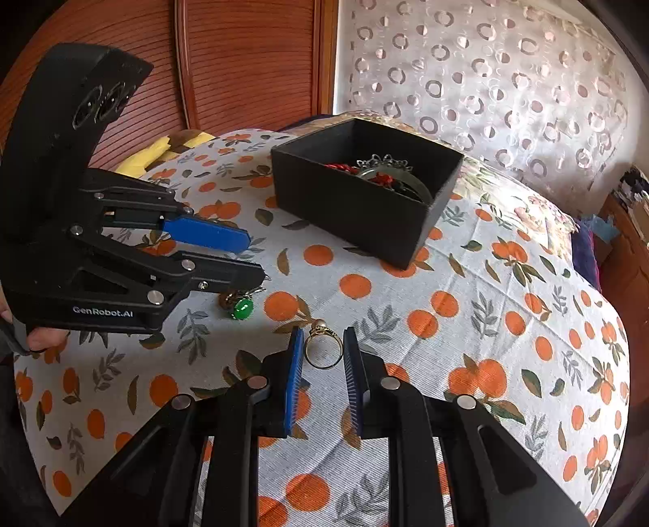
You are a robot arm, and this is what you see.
What's the depth to the bedspread at <487, 316>?
Answer: 0.147 m
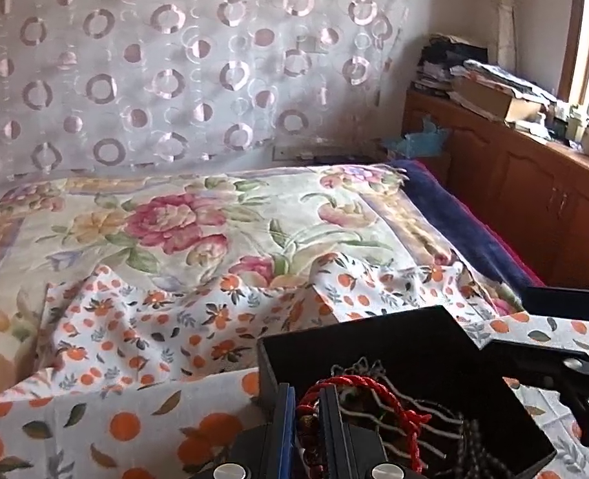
What's the depth to the black open box at <444, 339>?
Answer: 0.243 m
